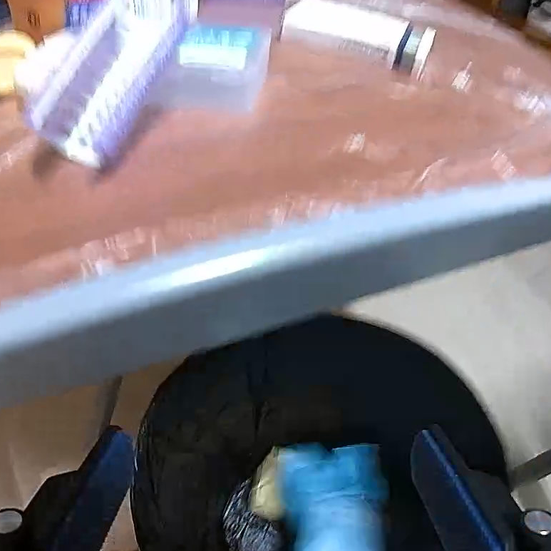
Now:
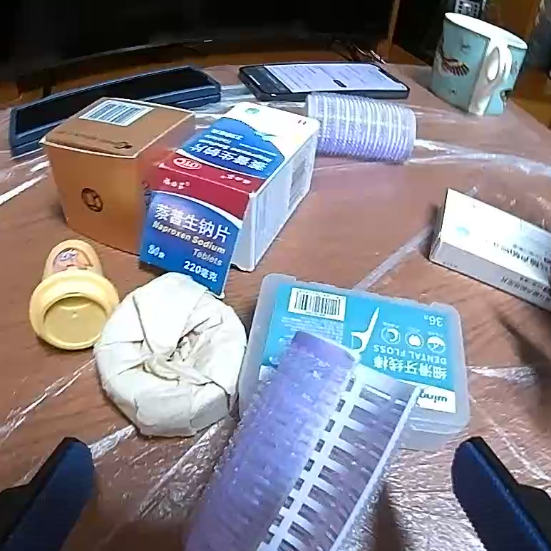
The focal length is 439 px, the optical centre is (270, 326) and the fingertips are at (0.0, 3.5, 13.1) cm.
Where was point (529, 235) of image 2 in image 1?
[373, 20]
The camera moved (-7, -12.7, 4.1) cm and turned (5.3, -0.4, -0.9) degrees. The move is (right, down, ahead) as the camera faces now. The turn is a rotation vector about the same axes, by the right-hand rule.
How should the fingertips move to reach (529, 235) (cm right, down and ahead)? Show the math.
Match in image 1: (373, 20)
Lens distortion: too large to triangulate
Estimated depth: about 21.4 cm
Right of the camera: about 14.7 cm
Down from the camera: about -5.1 cm
From the fingertips = (right, down, depth) - fingertips = (14.7, -5.1, 21.4) - (0.0, 3.5, 13.1) = (14.7, -8.6, 8.3) cm
Would the fingertips close on that exact spot? no
